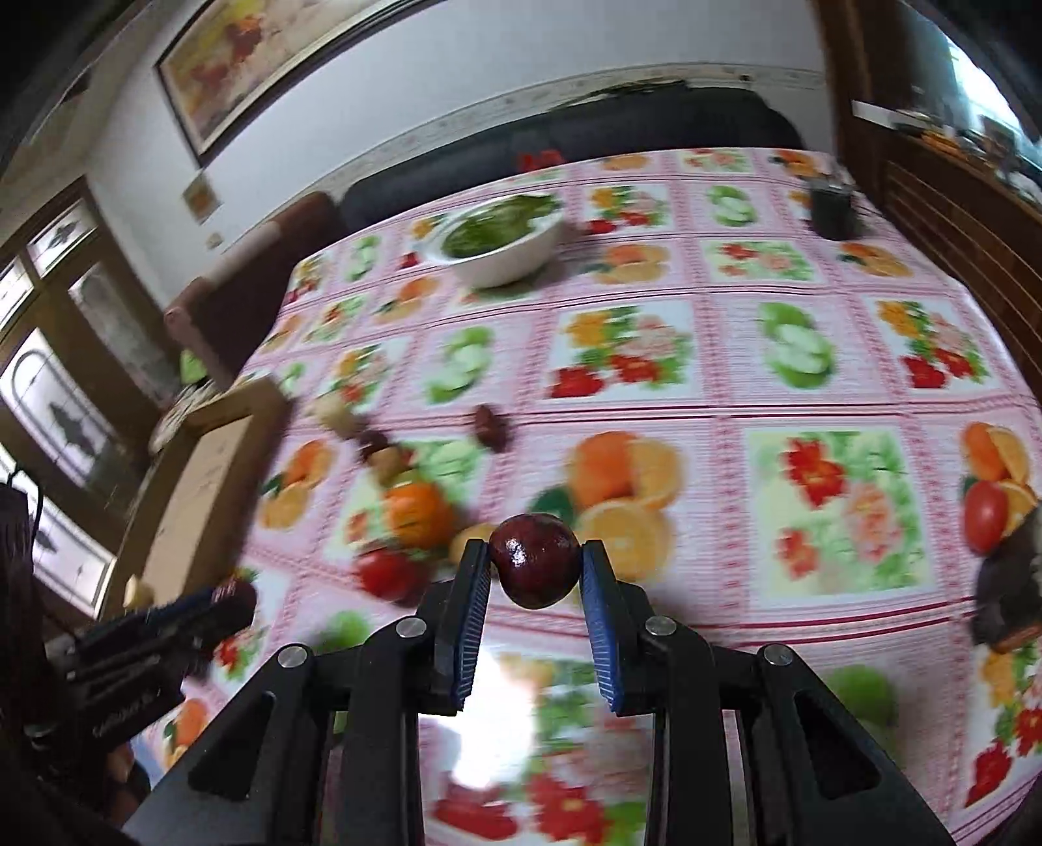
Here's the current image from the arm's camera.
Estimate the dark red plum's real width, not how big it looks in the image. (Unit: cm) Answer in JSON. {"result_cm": 3}
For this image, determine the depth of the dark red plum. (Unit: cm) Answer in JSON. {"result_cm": 11}
